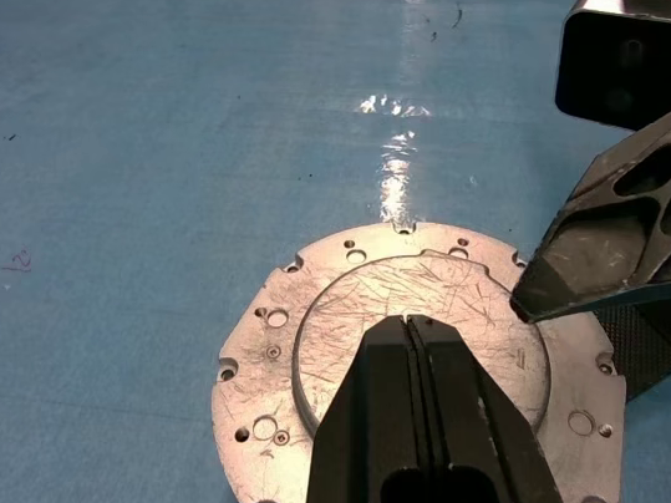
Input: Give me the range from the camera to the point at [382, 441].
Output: Depth: 6.3 centimetres.
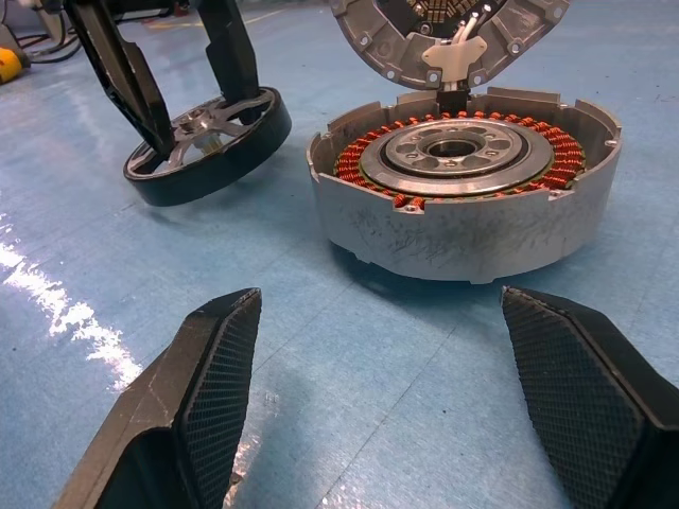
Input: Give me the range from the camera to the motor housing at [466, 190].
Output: Depth: 11.7 centimetres.
